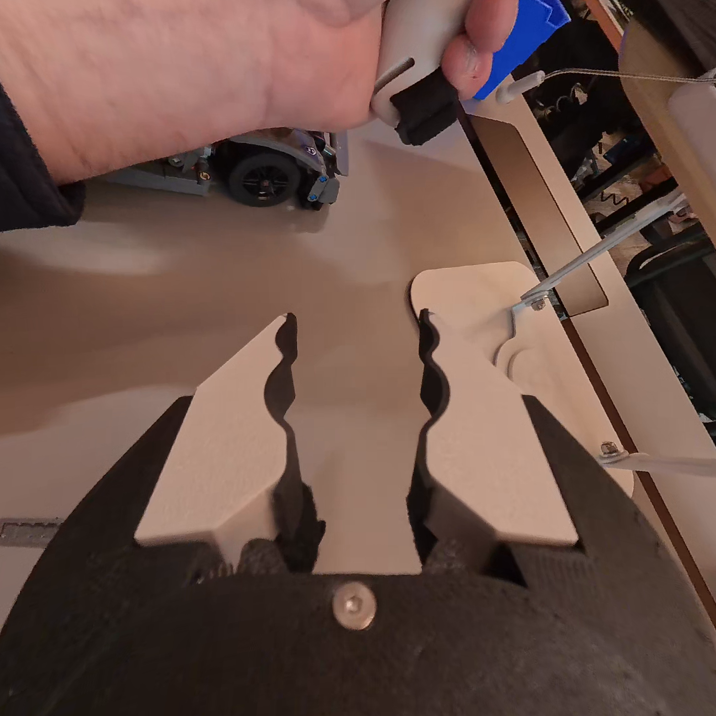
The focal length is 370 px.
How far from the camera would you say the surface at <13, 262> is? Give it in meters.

That's 0.163 meters.

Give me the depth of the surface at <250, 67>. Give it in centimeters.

About 10.6 centimeters from the camera.

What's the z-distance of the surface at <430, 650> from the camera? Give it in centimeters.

4.6 centimeters or so.

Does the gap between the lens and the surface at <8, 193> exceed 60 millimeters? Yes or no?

Yes.

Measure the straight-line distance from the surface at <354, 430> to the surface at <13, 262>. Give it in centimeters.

Best guess: 18.1 centimeters.

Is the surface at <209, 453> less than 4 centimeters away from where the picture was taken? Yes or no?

No.

